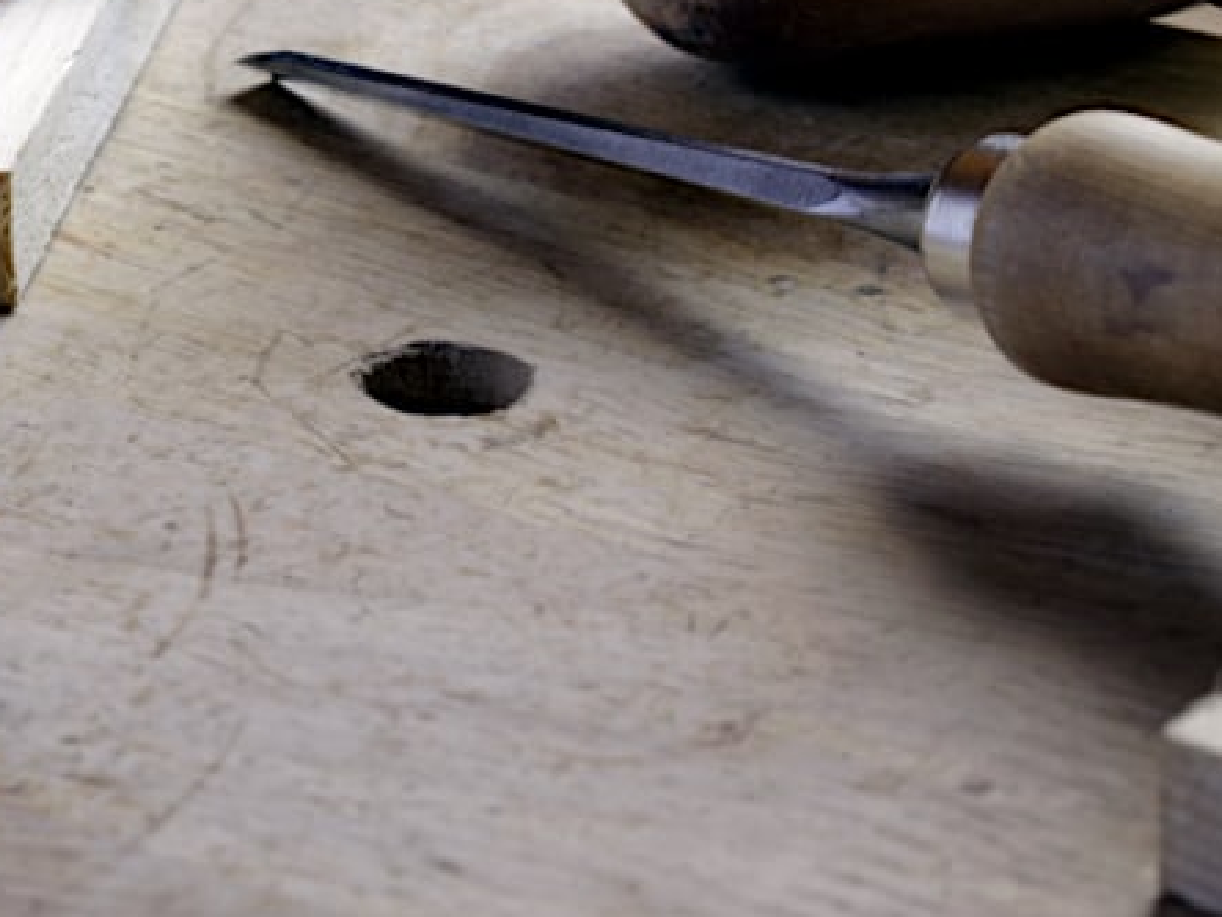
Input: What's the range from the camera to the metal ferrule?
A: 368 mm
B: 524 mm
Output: B: 524 mm
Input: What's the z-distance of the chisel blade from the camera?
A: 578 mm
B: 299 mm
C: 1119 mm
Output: A: 578 mm
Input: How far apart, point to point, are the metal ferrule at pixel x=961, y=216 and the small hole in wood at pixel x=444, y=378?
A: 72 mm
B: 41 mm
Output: A: 72 mm
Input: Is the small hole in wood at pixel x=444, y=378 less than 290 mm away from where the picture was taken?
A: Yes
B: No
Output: B: No
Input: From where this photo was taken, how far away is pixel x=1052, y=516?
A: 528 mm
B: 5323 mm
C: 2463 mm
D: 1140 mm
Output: A: 528 mm
